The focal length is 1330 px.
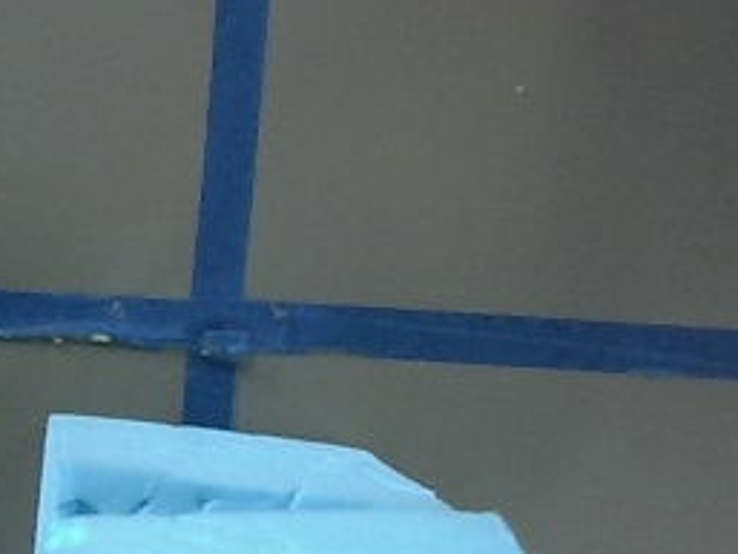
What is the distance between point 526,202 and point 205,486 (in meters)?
0.099

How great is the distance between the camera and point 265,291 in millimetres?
252

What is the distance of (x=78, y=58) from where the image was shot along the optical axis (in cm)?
24.3

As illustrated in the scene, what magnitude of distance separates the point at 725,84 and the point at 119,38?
11.8 centimetres

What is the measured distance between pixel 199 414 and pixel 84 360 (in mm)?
24

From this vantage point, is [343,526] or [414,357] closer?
[343,526]

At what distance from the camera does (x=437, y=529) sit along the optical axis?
16.1 cm

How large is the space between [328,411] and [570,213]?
60mm

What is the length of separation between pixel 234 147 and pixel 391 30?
3.7 centimetres

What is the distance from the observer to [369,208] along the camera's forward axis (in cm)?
25.6

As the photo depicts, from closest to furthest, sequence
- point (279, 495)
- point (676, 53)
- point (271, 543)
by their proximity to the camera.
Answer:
point (271, 543) < point (279, 495) < point (676, 53)

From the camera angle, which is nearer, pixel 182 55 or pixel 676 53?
pixel 182 55

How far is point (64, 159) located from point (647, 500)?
13.2 cm

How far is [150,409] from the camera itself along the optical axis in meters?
0.247

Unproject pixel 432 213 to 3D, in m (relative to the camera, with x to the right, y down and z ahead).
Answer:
(0.012, -0.012, 0.259)

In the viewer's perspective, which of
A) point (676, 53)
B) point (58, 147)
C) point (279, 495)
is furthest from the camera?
point (676, 53)

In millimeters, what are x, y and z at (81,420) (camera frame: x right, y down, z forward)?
(-52, 26, 237)

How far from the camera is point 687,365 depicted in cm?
27.1

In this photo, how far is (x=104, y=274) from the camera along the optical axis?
0.245 metres

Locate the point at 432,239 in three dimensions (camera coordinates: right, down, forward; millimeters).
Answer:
(12, -7, 259)

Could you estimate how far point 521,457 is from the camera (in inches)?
10.40

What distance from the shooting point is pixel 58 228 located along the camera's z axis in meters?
0.243

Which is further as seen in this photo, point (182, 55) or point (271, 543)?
point (182, 55)
